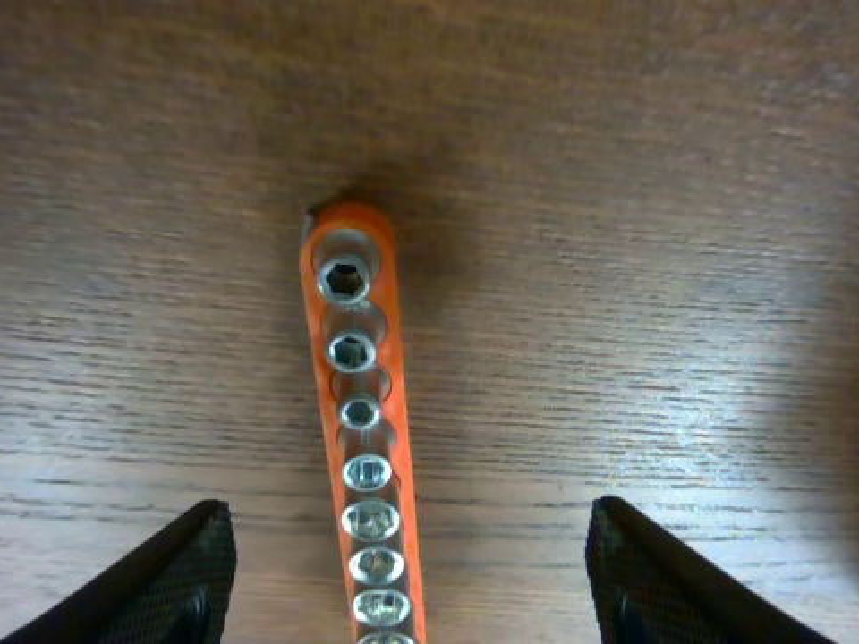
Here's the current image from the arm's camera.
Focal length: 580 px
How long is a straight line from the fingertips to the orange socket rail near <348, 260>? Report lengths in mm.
About 45 millimetres from the orange socket rail near <348, 260>.
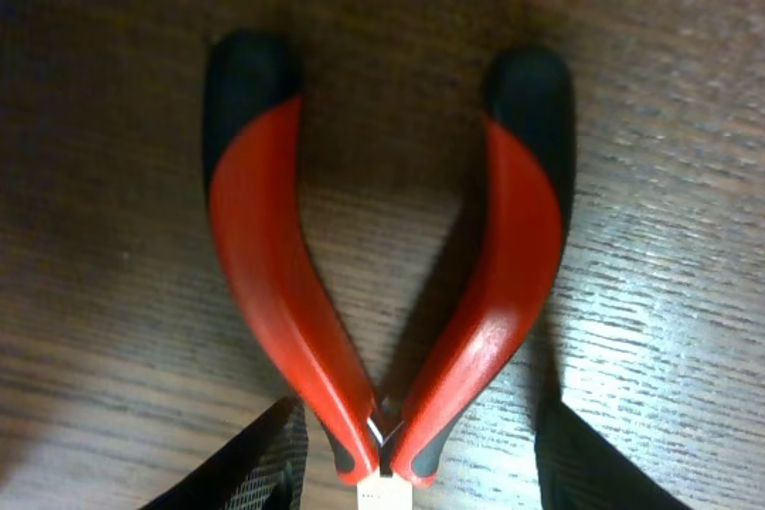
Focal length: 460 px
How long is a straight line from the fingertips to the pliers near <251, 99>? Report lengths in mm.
About 69 millimetres from the pliers near <251, 99>.
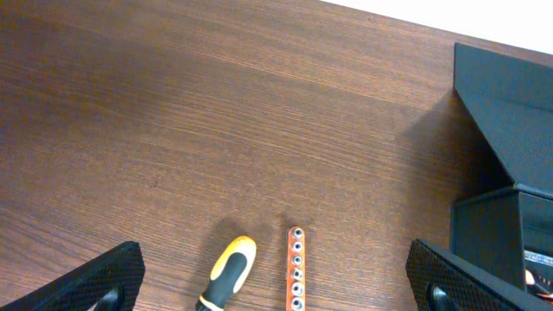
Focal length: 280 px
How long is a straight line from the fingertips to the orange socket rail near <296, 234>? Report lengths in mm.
About 184 millimetres from the orange socket rail near <296, 234>.
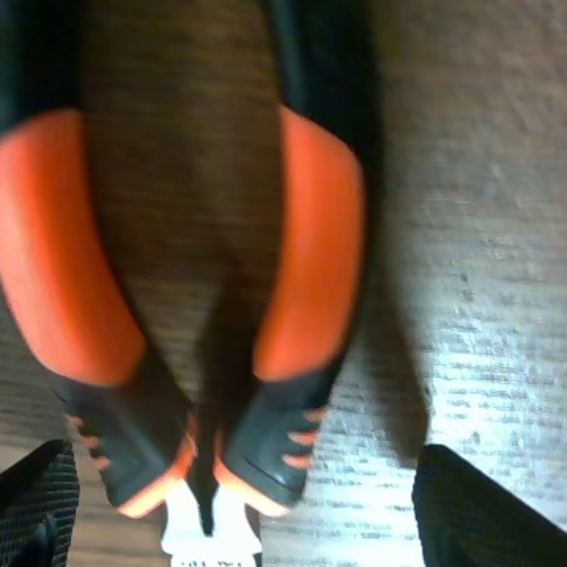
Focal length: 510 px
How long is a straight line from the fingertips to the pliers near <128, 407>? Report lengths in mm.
About 29 millimetres from the pliers near <128, 407>.
